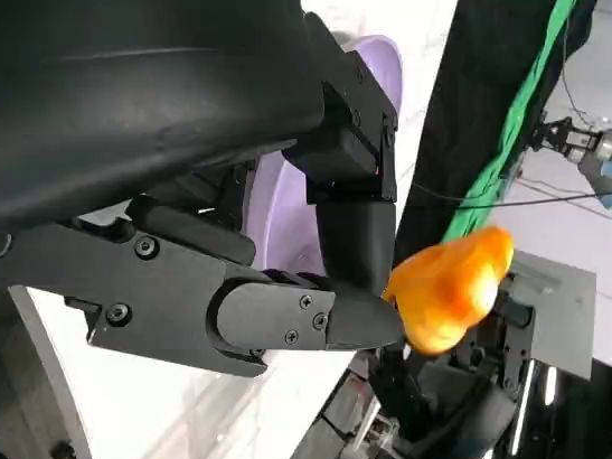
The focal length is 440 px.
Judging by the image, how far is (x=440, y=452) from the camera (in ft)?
0.932

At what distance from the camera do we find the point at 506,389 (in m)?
0.282

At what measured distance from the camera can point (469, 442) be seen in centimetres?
28.2

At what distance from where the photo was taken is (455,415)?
290 mm

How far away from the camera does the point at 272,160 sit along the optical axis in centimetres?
21.2

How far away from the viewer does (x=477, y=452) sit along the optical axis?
0.937 feet

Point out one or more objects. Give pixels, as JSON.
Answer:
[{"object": "plate", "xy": [378, 67]}]
